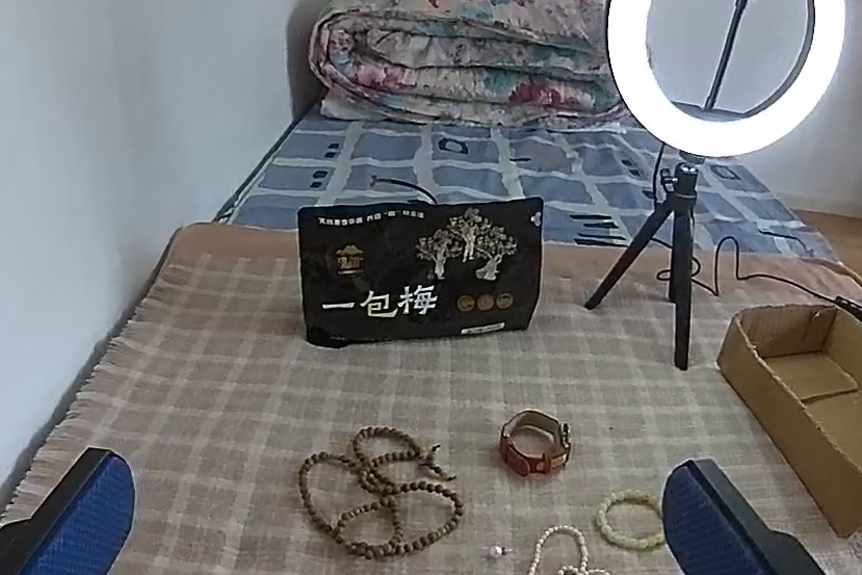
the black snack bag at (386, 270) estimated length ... 24 centimetres
